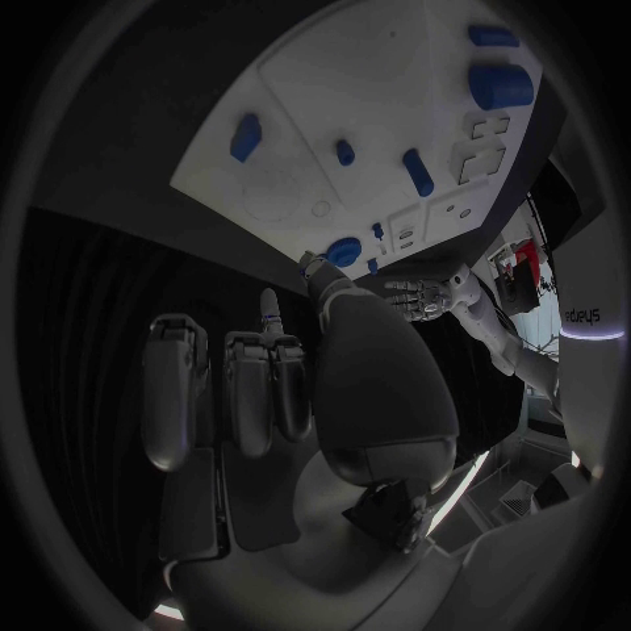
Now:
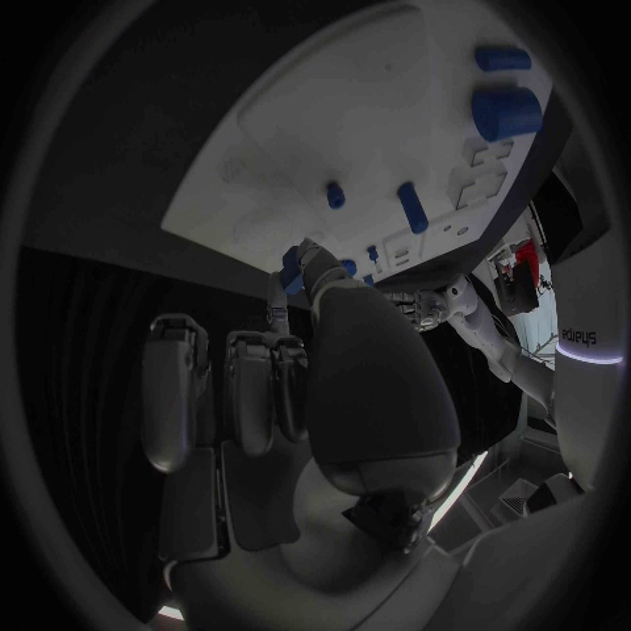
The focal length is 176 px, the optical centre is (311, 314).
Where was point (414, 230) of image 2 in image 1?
[421, 193]
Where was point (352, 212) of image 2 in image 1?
[360, 178]
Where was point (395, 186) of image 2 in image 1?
[400, 152]
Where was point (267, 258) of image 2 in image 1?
[274, 229]
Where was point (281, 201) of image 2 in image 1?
[292, 163]
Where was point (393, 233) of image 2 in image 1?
[398, 210]
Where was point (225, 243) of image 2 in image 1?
[233, 208]
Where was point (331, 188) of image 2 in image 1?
[341, 145]
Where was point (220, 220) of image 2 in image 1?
[230, 179]
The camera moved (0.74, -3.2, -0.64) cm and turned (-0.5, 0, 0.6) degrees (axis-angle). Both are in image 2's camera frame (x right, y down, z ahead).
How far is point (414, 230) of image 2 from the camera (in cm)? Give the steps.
In image 1: (421, 193)
Lens distortion: too large to triangulate
Depth by eye ≈ 13.2 cm
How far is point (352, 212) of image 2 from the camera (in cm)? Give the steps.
In image 1: (360, 178)
Lens distortion: too large to triangulate
Depth by eye ≈ 15.9 cm
